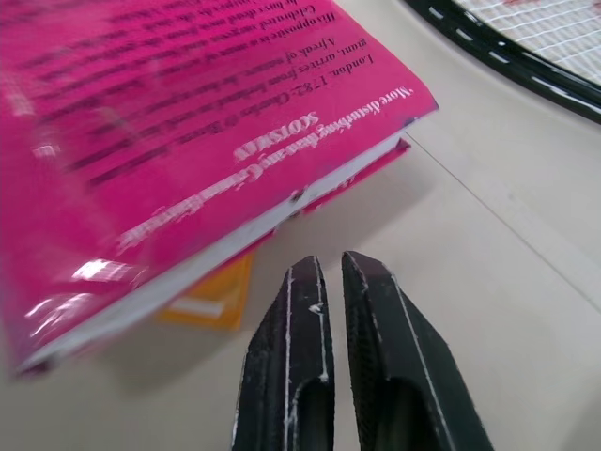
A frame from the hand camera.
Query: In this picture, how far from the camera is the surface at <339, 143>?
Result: 4.9 inches
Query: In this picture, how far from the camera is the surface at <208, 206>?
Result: 4.1 inches
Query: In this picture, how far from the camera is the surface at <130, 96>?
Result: 4.4 inches
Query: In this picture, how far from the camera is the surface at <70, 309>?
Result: 3.4 inches
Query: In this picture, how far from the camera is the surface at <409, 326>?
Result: 2.6 inches
